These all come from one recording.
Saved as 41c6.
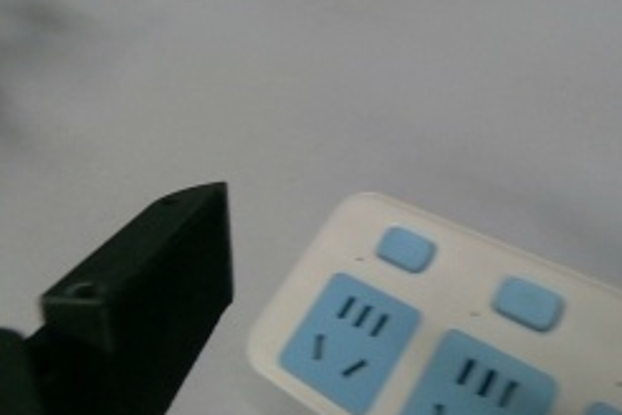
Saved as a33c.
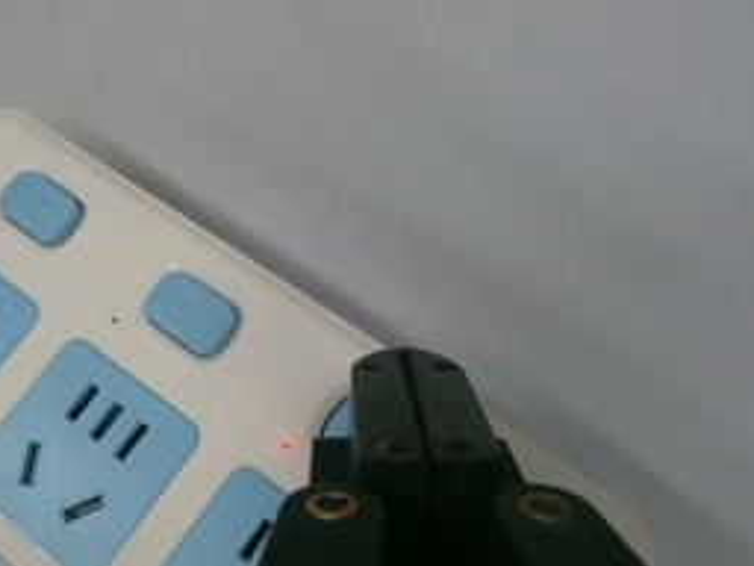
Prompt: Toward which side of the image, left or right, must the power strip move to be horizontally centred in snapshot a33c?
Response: Right

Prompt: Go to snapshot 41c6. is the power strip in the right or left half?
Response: Right

